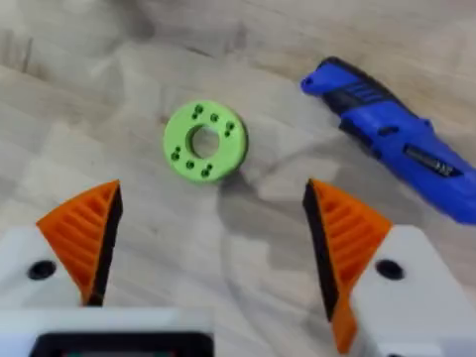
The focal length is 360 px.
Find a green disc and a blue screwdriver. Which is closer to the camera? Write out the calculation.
Green disc: at (200, 114), depth: about 38.6 cm
Blue screwdriver: at (397, 135), depth: about 32.2 cm
Compare the depths: 32.2 < 38.6
Closer: blue screwdriver
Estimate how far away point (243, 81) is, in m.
0.39
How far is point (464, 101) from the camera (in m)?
0.34
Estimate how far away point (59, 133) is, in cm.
45.1
